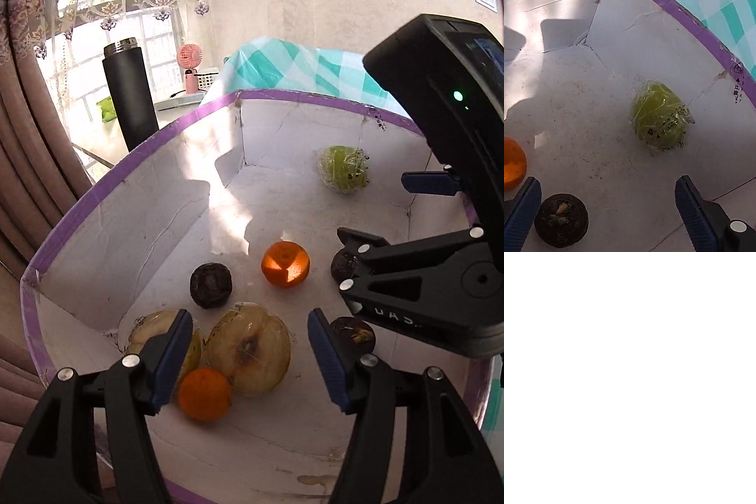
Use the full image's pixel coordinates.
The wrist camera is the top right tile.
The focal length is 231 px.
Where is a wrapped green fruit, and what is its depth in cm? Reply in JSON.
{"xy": [660, 118], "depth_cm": 19.4}
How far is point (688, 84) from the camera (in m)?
0.200
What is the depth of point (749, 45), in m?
0.325
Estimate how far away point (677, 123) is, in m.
0.197
